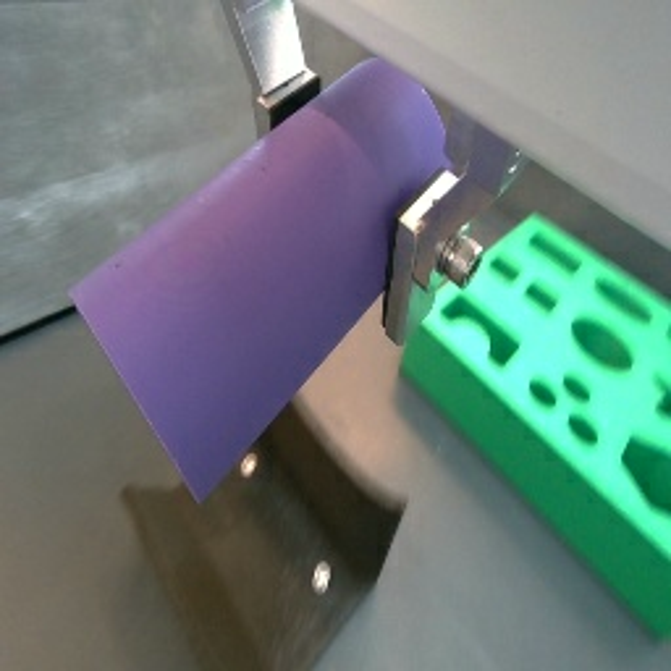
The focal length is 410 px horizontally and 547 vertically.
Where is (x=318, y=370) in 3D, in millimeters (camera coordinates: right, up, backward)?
(-8, -23, -357)

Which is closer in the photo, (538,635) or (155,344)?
(155,344)

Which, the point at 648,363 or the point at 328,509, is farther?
the point at 648,363

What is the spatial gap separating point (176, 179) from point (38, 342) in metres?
0.167

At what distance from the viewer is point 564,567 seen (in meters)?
0.284

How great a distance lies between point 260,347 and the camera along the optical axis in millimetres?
111

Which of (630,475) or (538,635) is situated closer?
(538,635)

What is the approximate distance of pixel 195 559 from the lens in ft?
0.776

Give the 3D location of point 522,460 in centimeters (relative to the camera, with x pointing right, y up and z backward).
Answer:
(14.4, -6.9, -30.1)

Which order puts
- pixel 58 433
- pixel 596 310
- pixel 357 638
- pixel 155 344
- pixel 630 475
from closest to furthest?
pixel 155 344
pixel 357 638
pixel 58 433
pixel 630 475
pixel 596 310

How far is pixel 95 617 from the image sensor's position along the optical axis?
0.228 m

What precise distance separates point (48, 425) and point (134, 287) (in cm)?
24.9

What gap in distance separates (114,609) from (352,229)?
22.0 cm

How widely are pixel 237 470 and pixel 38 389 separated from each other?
0.531 feet

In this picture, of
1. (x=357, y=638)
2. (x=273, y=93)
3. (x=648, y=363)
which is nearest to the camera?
(x=273, y=93)

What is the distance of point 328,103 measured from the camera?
5.37 inches

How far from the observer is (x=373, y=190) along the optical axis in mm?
128

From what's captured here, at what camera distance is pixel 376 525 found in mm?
229

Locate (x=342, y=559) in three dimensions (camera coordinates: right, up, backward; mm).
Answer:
(9, -107, -259)

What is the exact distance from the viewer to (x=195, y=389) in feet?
0.330

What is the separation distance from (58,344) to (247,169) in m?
0.290

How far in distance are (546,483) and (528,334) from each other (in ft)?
0.316

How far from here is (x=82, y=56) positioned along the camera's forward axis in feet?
1.211
